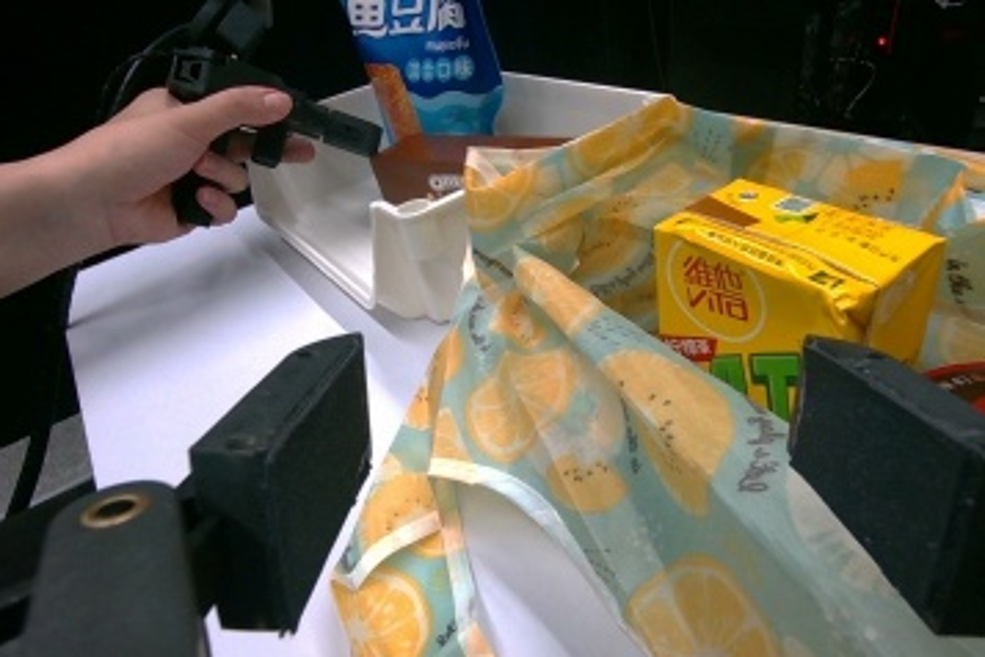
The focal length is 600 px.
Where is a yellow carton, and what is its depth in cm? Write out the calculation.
Location: (790, 282)
Edges: (655, 266), (917, 343)
Size in the image = sqrt((917 - 655)**2 + (343 - 266)**2) = 273 px
True size ~ 7.3 cm
Depth = focal length * true size / size in the image = 600 * 7.3 / 273 = 16.0 cm
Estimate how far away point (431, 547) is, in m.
0.221
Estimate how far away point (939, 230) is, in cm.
18.9
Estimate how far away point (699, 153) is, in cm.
23.3
